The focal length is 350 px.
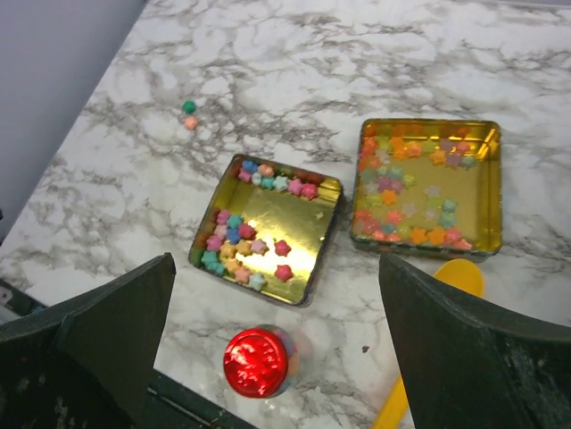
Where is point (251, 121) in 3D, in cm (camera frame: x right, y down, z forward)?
(-6.2, -15.9, 58.1)

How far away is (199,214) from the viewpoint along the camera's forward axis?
0.548 meters

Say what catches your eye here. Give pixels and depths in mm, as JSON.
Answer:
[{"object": "red cap", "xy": [256, 360], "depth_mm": 332}]

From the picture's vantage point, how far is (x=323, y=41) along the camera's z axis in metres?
0.601

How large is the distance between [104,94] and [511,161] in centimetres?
71.9

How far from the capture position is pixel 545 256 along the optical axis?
1.369 feet

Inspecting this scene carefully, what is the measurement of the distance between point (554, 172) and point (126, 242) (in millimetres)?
625

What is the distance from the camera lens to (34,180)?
2.226 feet

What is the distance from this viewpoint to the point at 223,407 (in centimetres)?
44.8

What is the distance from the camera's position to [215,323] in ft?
1.595

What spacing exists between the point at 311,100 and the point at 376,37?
0.512 ft

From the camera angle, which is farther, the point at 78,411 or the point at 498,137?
the point at 498,137

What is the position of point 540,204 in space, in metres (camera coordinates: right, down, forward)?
(0.318, -0.016, 0.437)

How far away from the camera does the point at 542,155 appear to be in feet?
1.493

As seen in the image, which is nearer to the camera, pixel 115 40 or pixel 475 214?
pixel 475 214

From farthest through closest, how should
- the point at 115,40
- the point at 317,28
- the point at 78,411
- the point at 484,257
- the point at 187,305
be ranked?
the point at 115,40 → the point at 317,28 → the point at 187,305 → the point at 484,257 → the point at 78,411

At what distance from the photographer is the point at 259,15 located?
0.658m

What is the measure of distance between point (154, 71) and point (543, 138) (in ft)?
2.172
